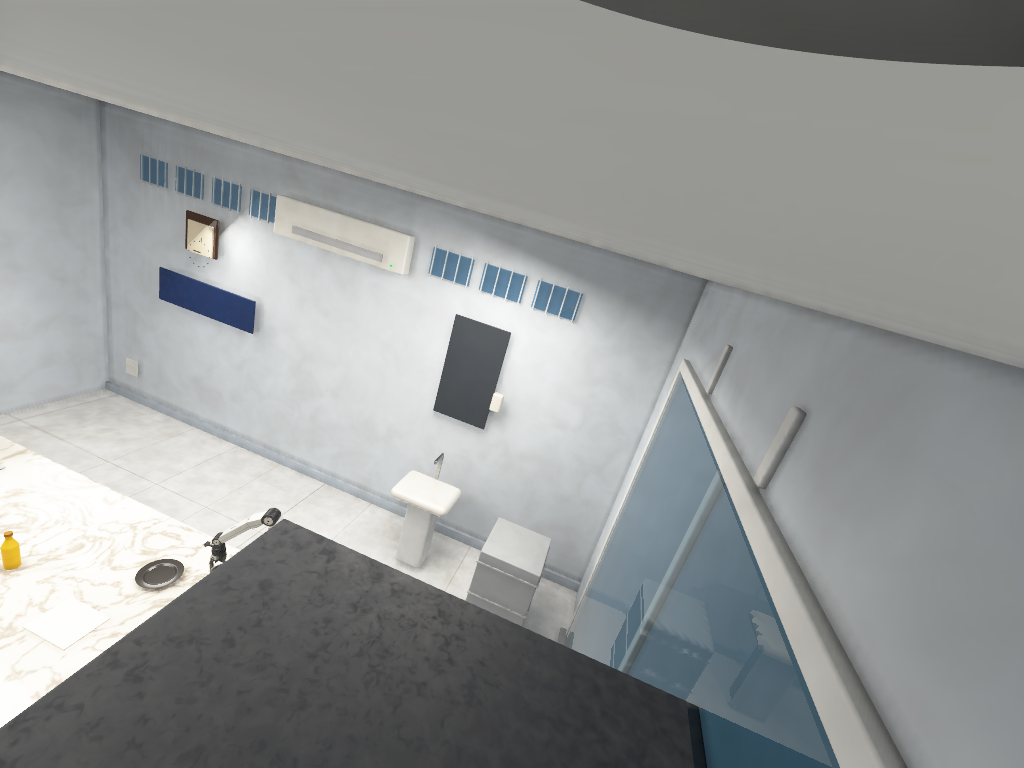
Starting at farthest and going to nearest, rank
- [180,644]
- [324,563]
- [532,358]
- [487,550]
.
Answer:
[532,358]
[487,550]
[324,563]
[180,644]

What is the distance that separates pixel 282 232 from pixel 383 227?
3.513 feet

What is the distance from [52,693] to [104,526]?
2.439 meters

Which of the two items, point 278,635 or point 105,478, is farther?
point 105,478

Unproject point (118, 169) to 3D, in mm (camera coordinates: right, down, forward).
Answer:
(-4155, -2265, 4680)

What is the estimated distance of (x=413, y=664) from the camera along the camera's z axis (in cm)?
114.6

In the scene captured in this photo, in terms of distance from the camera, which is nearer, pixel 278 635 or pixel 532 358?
pixel 278 635

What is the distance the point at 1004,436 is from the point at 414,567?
4.304m

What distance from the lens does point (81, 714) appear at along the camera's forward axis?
0.872 meters

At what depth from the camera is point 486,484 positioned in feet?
14.851

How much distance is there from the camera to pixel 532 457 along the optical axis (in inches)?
169.74

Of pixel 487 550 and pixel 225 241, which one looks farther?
pixel 225 241

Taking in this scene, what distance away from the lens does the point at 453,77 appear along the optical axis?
2.8cm

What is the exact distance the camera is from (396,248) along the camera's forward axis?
3962mm

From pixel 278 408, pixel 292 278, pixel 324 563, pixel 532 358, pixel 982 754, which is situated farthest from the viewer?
pixel 278 408

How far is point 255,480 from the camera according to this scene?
4.759 metres

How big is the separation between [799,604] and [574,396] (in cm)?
315.1

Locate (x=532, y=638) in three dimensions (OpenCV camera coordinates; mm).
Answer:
(61, 757, 1318)

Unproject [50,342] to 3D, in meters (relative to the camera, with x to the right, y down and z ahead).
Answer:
(-5.028, -0.452, 4.829)

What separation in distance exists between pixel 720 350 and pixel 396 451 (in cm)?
342.1

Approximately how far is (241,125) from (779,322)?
187.8 cm

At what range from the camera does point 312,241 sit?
4.160 metres

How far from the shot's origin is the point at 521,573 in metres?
3.429
